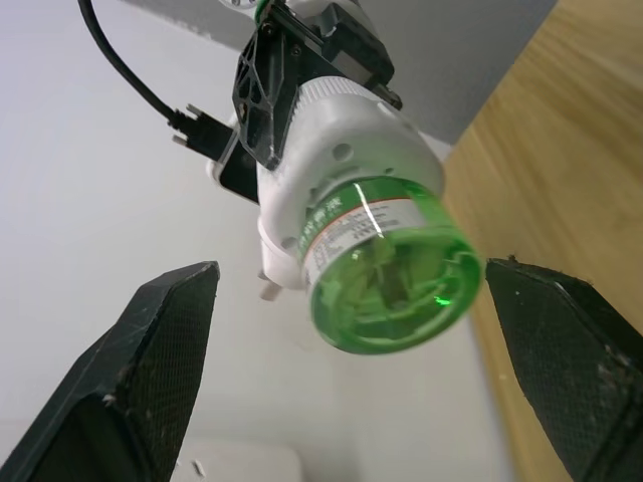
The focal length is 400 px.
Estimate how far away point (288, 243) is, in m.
0.12
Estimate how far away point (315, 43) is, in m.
0.15
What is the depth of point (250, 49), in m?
0.14
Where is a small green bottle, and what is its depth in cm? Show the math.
Location: (389, 298)
Opposite edges: (331, 194), (428, 338)
Size in pixels = sqrt((428 - 331)^2 + (338 - 194)^2) = 174 px
Real size ≈ 4.6 cm
Distance from the camera = focal length * real size / size in pixels = 400 * 4.6 / 174 = 10.6 cm
